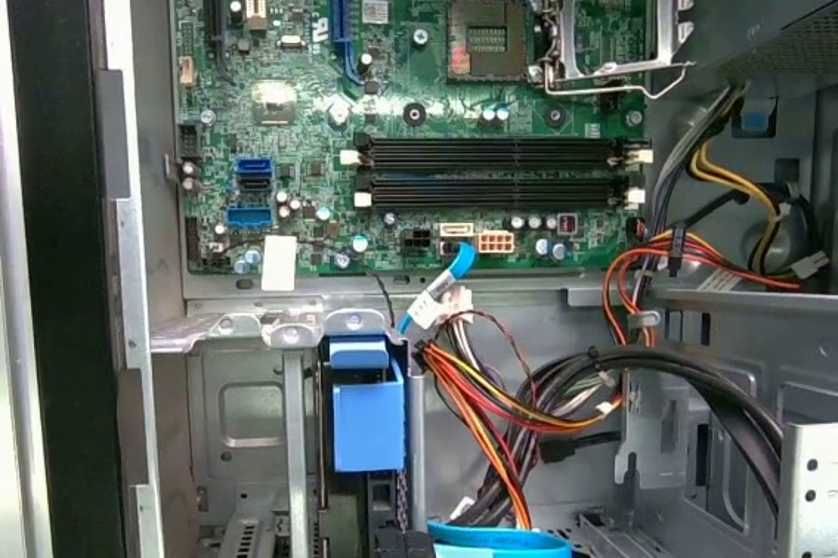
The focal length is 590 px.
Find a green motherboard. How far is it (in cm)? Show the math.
Location: (362, 109)
Edge pixels: (179, 123), (642, 123)
Size in pixels = 642 - 179 = 463 px
Real size ≈ 24.2 cm
Depth = focal length × real size / size in pixels = 590 × 24.2 / 463 = 30.8 cm
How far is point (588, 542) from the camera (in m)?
0.322
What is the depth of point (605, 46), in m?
0.306
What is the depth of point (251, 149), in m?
0.295
